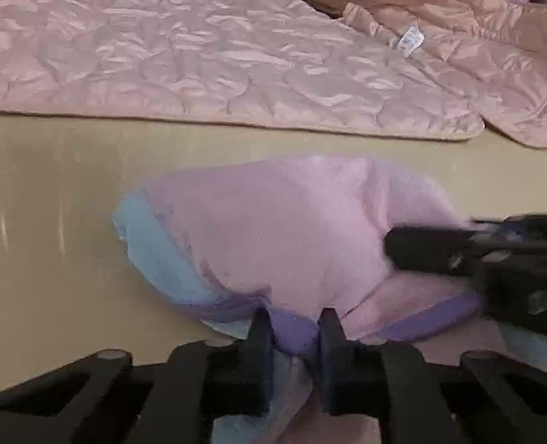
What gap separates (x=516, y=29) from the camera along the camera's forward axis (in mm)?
577

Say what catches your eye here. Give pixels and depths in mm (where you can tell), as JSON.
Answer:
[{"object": "big quilted pink jacket", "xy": [165, 46], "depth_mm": 408}, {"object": "light blue panel", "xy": [159, 262], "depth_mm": 178}, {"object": "purple hem band", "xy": [292, 335]}, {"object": "small pink garment", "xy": [298, 232]}]

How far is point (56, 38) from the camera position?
14.40 inches

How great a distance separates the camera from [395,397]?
7.8cm

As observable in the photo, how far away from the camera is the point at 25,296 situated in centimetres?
17.5

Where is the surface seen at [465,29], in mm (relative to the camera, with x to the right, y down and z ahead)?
(271, -271, 631)

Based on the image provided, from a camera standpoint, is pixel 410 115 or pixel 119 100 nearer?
pixel 119 100

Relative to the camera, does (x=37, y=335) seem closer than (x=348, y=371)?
No

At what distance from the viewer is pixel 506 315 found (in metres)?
0.14

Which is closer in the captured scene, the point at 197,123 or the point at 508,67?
the point at 197,123

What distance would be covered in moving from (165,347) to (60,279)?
0.176 feet

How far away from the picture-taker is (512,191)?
355mm

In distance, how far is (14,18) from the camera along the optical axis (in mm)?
384

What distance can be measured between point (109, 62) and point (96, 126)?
0.295 ft

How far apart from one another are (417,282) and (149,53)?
11.83 inches

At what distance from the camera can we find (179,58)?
0.39 meters

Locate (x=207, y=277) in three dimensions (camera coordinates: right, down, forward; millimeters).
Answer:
(-23, 19, 172)

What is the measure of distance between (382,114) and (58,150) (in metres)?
0.25
